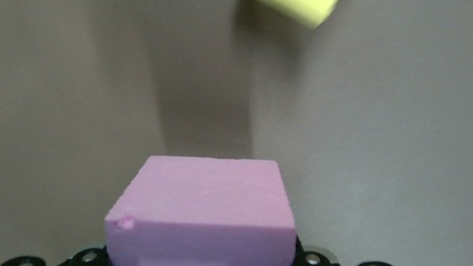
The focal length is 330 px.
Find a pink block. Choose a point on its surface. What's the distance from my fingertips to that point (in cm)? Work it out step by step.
Where the fingertips would meet: at (210, 236), depth ≈ 16.4 cm
Pink block: at (200, 232), depth ≈ 11.0 cm
Forward = object depth − fingertip depth = 11.0 − 16.4 = -5.4 cm
Right of the fingertips ≈ 0.0 cm
Down from the fingertips ≈ -2.2 cm
Total distance = √(forward² + right² + down²) = √((-5.4)² + 0.0² + (-2.2)²) = 5.8 cm
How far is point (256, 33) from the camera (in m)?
0.231
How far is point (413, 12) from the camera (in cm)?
21.2
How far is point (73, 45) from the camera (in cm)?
25.6
